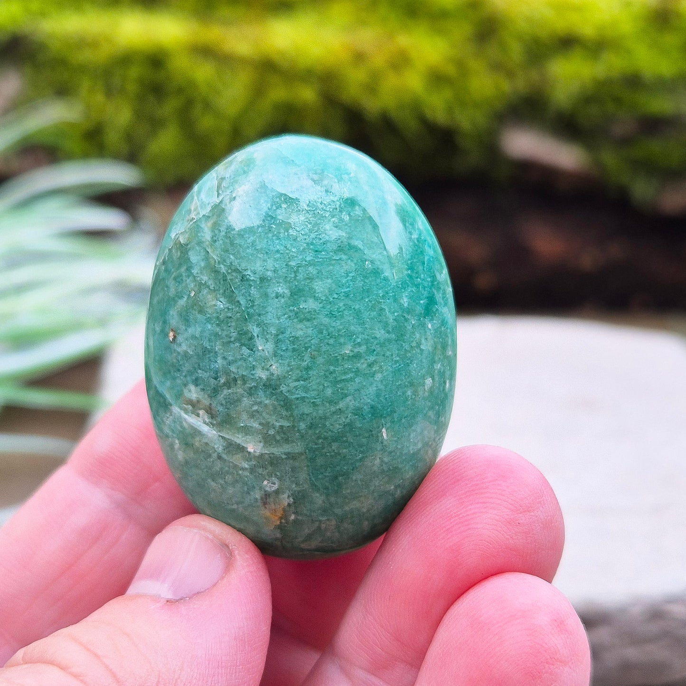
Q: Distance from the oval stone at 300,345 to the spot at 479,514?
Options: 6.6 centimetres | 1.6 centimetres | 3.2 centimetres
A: 3.2 centimetres
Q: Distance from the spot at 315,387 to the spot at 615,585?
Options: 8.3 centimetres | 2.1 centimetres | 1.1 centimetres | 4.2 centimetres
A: 8.3 centimetres
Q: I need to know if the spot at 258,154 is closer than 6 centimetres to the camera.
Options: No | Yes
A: No
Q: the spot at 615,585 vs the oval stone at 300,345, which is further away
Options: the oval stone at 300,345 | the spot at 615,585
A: the spot at 615,585
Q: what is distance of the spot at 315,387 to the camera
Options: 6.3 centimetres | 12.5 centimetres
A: 12.5 centimetres
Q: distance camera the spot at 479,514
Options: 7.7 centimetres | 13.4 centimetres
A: 13.4 centimetres
